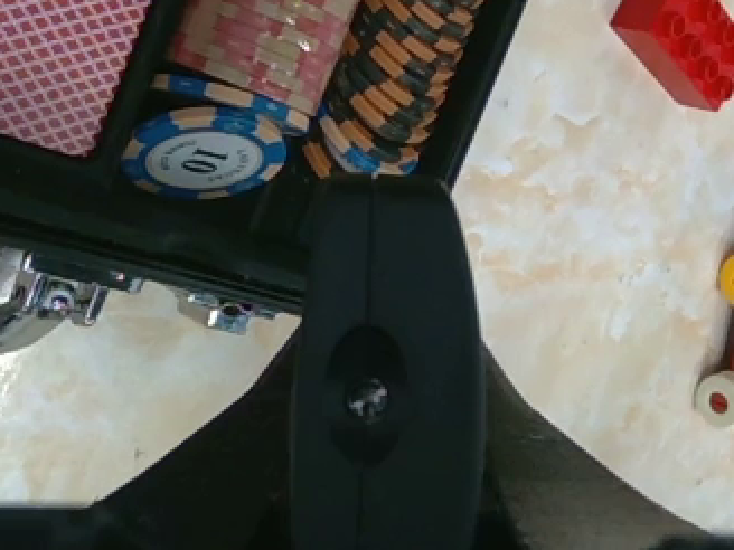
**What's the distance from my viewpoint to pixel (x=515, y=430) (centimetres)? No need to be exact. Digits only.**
10

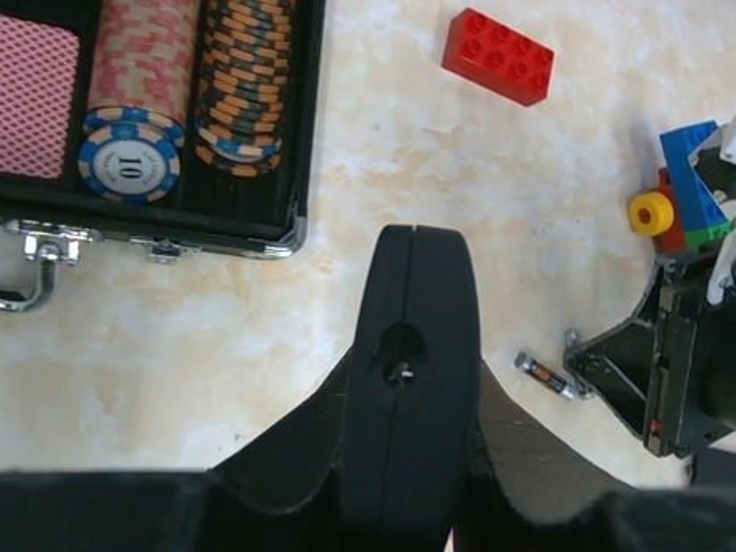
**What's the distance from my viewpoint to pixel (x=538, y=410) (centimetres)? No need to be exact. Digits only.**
40

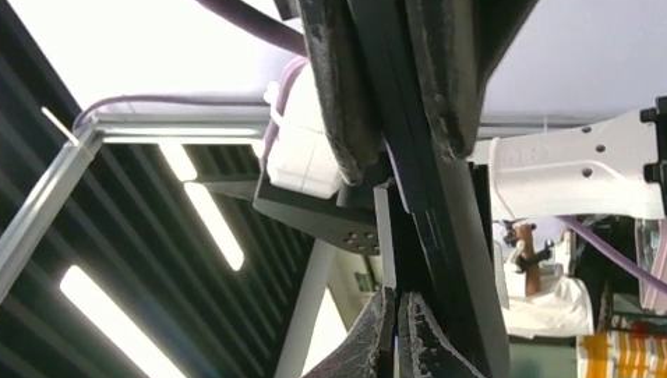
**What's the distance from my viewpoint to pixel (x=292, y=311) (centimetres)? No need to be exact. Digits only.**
422

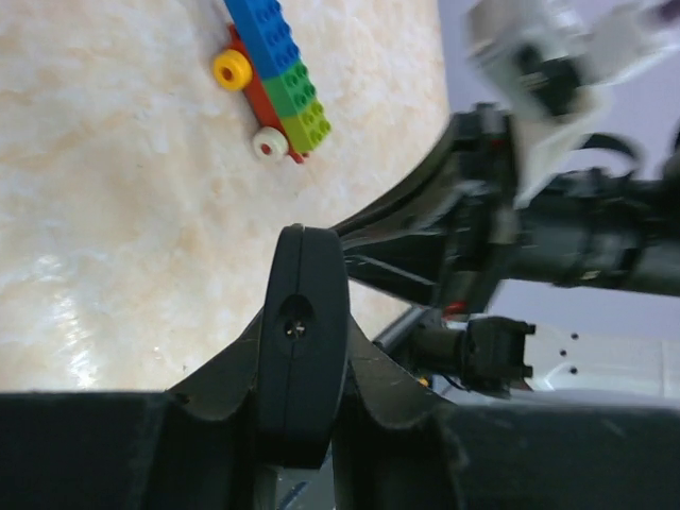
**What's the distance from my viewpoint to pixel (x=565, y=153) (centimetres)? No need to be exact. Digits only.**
18

